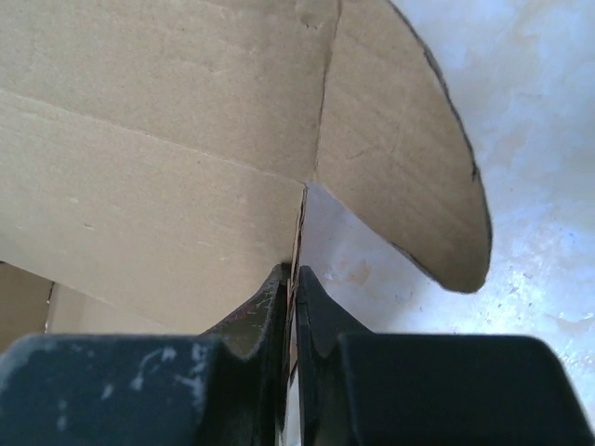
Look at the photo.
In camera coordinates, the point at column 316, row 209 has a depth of 11 inches.
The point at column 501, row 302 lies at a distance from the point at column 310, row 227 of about 6 inches.
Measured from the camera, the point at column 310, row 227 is 12 inches away.
